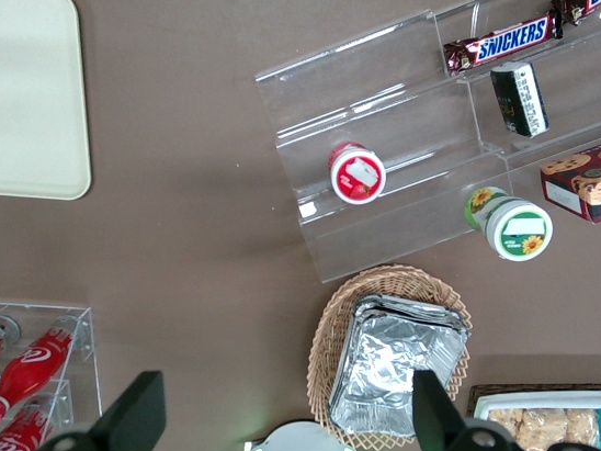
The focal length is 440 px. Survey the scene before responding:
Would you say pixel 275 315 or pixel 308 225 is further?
pixel 275 315

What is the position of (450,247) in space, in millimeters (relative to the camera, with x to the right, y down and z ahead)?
(216, 32, 618)

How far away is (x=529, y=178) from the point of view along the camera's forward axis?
0.476 m

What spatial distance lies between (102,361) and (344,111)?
51.6 centimetres

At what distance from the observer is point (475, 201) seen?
42.7 cm

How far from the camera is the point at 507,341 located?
26.20 inches

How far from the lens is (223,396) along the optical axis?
69.5cm

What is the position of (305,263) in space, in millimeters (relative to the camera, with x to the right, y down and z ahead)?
(7, 56, 633)

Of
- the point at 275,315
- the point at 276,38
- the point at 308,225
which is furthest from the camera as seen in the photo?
the point at 275,315

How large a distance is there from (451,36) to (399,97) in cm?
9.4

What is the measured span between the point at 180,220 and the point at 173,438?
372 mm

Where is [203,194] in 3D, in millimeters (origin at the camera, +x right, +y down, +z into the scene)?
(-132, -42, 599)

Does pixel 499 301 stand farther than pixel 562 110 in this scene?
Yes

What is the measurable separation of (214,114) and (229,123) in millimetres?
22

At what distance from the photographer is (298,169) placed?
58.3 cm

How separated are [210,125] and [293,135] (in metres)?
0.109

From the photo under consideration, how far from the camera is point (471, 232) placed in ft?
1.796

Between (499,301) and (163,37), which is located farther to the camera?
(499,301)

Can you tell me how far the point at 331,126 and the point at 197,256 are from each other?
10.30 inches

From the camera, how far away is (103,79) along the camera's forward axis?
1.806 ft

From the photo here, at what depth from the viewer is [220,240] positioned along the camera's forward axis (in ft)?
2.032

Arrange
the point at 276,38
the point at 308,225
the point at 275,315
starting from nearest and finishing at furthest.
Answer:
1. the point at 276,38
2. the point at 308,225
3. the point at 275,315

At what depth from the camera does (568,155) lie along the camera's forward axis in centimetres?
45.2
